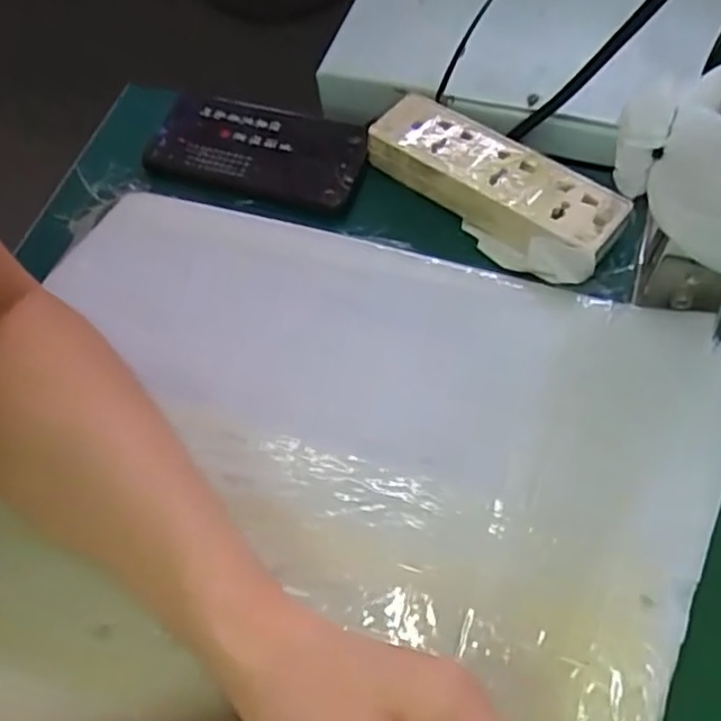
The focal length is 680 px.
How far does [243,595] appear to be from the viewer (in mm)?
282

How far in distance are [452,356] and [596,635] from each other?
0.159 metres

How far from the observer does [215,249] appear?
1.479ft

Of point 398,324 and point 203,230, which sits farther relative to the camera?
point 203,230

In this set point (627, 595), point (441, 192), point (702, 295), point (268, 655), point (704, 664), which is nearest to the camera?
point (268, 655)

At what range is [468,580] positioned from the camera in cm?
33.4

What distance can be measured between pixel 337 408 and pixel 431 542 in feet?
0.293

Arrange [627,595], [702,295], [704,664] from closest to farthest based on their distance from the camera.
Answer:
[627,595] → [702,295] → [704,664]

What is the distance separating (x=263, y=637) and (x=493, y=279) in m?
0.253

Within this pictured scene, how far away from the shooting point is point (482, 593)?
0.331m

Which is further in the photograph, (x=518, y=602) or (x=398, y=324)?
(x=398, y=324)

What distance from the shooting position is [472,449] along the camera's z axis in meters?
0.365

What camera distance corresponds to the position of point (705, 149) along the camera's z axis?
0.991 feet

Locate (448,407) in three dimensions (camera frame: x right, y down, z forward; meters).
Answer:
(0.049, 0.026, 0.377)

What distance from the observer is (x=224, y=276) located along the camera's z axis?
437 millimetres

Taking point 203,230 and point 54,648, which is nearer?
point 54,648

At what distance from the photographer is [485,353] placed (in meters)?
0.386

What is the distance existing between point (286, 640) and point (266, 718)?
0.027 meters

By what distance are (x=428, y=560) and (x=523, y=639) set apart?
57mm

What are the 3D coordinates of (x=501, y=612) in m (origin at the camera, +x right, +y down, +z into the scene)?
(0.067, 0.121, 0.325)

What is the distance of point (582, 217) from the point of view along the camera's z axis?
1.329ft

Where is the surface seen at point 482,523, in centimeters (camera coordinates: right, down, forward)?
(6.2, 8.4, 34.8)

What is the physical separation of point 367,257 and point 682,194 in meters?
0.182
